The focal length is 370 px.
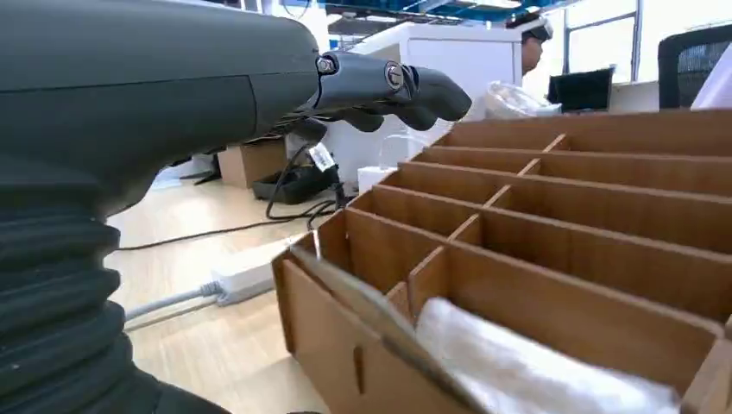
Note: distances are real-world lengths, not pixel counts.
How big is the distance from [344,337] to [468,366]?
0.185ft

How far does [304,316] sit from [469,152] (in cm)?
14.3

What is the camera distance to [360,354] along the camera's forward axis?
0.510ft

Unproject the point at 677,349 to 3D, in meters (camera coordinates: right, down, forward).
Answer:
(0.083, 0.038, 0.100)

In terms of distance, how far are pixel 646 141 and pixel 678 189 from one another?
0.119 feet

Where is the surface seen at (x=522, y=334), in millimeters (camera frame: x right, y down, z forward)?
(59, 49, 144)

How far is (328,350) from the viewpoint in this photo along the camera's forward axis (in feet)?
0.615

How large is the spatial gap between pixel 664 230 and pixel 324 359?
0.163 meters

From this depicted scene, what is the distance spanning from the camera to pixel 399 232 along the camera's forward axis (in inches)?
7.99

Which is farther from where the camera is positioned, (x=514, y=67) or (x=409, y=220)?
(x=514, y=67)

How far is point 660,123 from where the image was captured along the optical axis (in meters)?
0.168

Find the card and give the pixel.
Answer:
(381, 323)

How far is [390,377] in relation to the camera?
5.45 inches

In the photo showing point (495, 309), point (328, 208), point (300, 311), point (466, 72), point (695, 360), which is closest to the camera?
point (695, 360)

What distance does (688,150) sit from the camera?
162 mm

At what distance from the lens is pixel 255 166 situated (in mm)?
971

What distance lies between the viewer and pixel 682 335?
98 mm

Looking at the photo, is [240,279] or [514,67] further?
[514,67]
